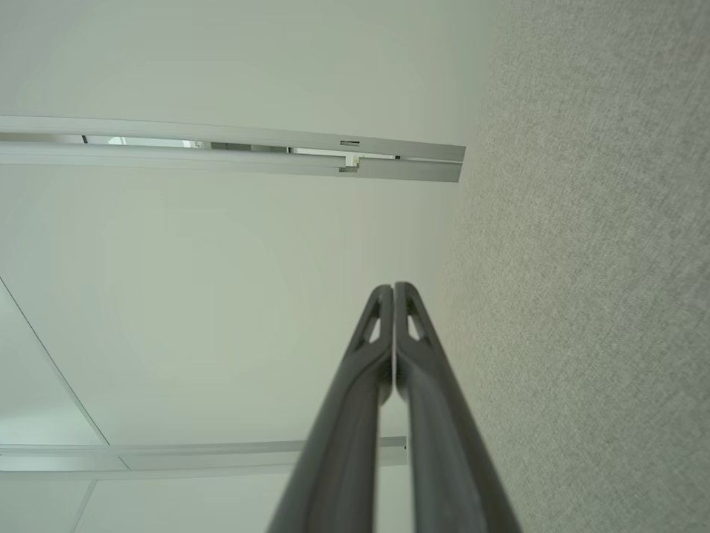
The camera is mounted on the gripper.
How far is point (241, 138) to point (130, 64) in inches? 8.0
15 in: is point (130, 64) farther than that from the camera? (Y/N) Y
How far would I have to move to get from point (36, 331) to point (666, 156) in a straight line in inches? 47.9
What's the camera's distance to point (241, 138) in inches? 26.9
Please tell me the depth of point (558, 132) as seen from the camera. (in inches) 8.2
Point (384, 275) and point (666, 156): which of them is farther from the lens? point (384, 275)
